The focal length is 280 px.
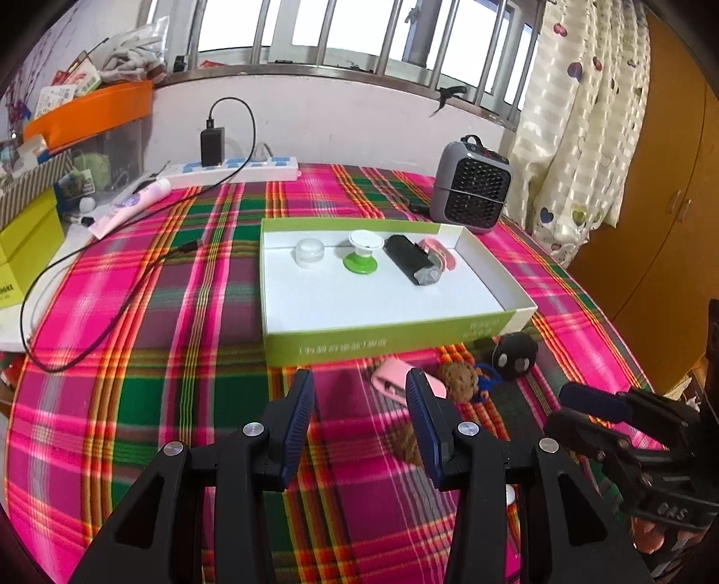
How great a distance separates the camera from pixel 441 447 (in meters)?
0.070

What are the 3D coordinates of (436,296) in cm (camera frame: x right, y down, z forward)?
(7.5, -0.9, 26.2)

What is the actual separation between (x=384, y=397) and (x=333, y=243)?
173 millimetres

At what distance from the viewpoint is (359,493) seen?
0.128 meters

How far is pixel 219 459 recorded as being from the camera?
0.063m

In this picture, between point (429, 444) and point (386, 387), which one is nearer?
point (429, 444)

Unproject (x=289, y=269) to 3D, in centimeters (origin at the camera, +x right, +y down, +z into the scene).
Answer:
(-6.5, -3.4, 25.1)

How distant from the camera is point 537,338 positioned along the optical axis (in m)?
0.246

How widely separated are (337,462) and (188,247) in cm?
24.1

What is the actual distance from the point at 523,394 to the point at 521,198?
27.97 inches

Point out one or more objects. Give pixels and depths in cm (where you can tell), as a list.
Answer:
- grey fan heater [472, 182]: 33.1 cm
- orange bin [90, 115]
- white power strip [262, 174]: 39.6 cm
- plaid-covered desk [180, 315]: 19.0 cm
- black charger [212, 146]: 35.3 cm

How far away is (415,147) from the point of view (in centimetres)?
59.2

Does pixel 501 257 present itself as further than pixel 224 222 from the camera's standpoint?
Yes

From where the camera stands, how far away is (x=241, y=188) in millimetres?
378

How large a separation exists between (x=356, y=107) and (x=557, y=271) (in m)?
0.525

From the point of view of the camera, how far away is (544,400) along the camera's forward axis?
19.1 centimetres

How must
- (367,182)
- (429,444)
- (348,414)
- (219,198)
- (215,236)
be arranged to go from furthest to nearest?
(367,182) → (219,198) → (215,236) → (348,414) → (429,444)

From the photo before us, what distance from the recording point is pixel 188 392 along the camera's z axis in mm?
149
